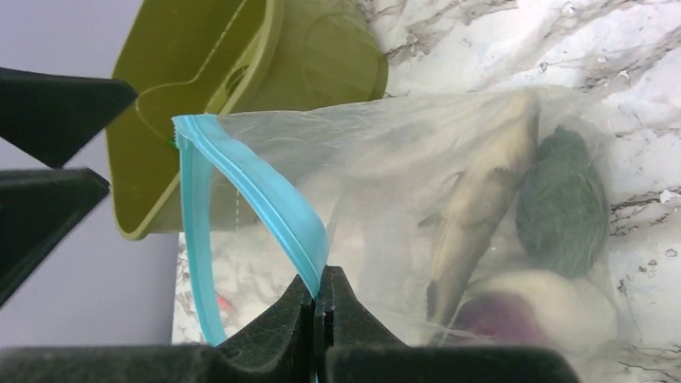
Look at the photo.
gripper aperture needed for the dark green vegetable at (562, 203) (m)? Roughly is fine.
Around 0.06 m across.
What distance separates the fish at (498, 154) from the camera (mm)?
The camera is 271 mm from the fish at (498, 154).
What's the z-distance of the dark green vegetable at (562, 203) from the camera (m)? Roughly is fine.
Roughly 0.29 m.
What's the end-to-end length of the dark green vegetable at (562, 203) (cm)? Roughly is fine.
I'd guess 9 cm.
